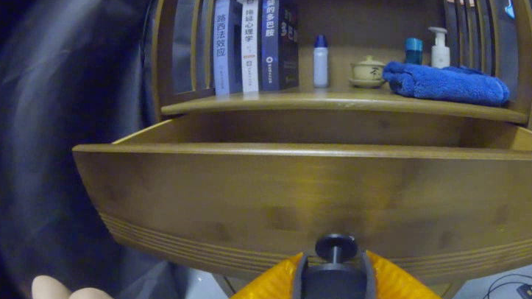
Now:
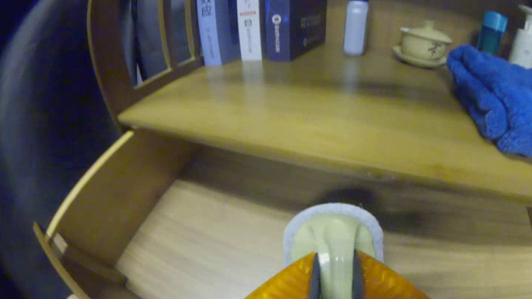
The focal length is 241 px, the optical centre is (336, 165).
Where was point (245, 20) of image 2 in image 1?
[247, 62]
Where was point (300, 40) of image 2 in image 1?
[284, 78]
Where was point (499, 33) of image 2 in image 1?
[418, 52]
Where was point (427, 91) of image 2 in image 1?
[376, 96]
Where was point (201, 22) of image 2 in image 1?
[215, 61]
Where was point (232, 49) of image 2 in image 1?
[236, 84]
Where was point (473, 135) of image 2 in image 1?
[402, 97]
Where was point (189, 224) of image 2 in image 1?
hidden
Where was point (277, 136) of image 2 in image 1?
[286, 99]
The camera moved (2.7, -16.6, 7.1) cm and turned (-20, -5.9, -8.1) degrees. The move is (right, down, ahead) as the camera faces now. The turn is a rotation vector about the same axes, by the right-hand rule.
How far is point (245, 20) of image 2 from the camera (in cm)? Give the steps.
Same point in image 1: (247, 62)
Lens distortion: too large to triangulate
Depth ≈ 25.5 cm
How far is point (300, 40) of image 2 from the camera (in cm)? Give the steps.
Same point in image 1: (284, 78)
Lens distortion: too large to triangulate
Depth ≈ 30.1 cm
